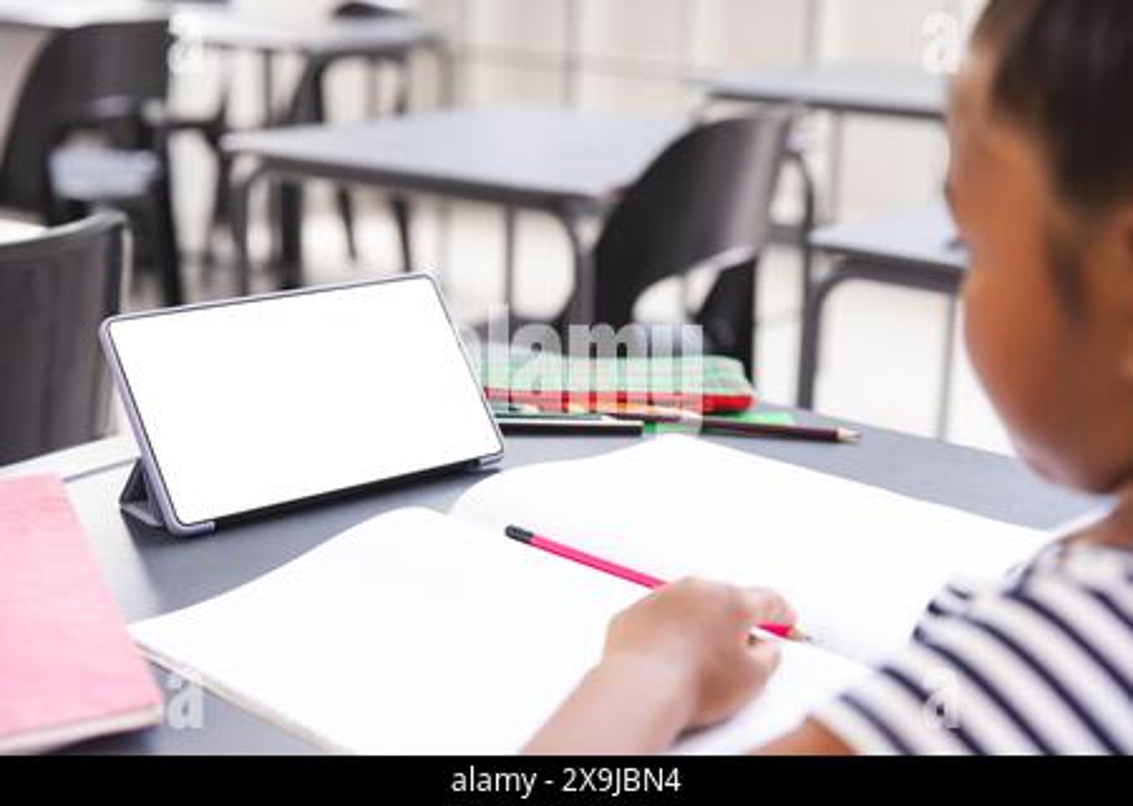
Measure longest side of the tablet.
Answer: 0.19 m
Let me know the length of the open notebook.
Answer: 0.43 m
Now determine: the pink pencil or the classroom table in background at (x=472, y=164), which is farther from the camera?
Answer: the classroom table in background
